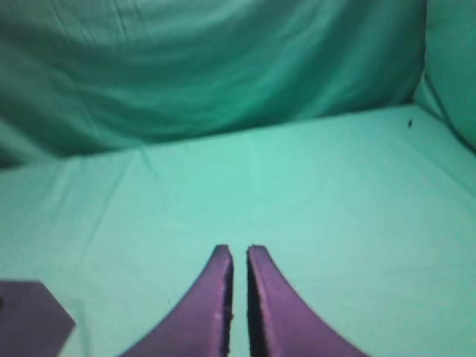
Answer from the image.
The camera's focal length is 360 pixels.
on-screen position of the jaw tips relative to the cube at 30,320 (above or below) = above
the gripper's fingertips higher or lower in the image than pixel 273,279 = higher
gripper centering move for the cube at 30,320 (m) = left 0.193 / down 0.206
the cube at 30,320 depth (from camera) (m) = 0.350
